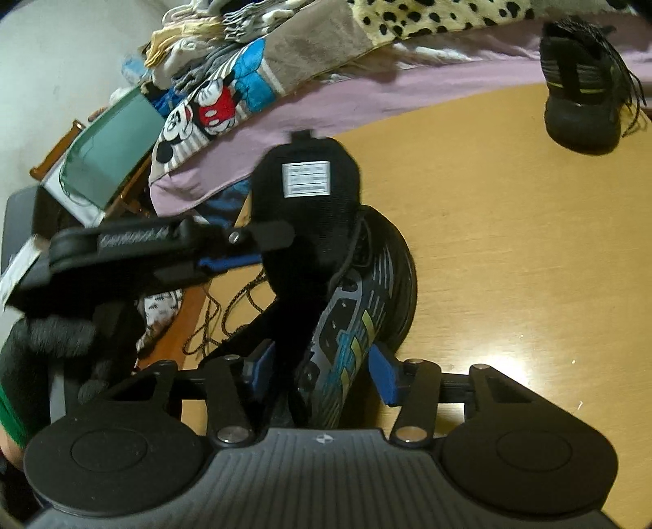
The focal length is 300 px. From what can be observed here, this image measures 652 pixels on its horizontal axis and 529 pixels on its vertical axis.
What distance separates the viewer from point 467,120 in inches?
12.51

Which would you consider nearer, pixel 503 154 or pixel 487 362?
pixel 487 362

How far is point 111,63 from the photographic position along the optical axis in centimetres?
124.5

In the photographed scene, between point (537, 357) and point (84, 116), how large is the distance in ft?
6.657

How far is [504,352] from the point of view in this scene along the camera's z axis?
0.182m

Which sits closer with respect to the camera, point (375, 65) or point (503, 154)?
point (503, 154)

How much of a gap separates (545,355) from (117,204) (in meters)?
1.352

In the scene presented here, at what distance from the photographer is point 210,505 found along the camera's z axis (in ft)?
0.120

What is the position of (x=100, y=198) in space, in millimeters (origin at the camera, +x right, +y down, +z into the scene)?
(-993, -342, 1066)

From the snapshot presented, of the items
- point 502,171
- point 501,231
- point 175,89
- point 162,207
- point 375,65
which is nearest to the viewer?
point 501,231

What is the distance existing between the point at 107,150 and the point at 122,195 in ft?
0.700

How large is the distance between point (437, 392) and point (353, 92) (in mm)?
501

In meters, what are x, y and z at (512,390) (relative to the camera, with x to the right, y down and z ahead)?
(0.055, 0.033, 0.070)

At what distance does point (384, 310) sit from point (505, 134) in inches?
10.18

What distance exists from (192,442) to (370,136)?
17.29 inches

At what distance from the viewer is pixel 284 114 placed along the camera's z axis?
504 millimetres

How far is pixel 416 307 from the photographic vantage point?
0.239 m

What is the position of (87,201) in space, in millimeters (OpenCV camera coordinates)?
(-1115, -351, 1092)

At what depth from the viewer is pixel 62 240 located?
9.7cm

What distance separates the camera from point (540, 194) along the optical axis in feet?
0.717

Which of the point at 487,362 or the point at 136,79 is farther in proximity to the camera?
the point at 136,79

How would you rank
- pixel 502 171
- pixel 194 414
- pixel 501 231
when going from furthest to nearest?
pixel 194 414 > pixel 502 171 > pixel 501 231

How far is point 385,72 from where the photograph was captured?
1.342ft
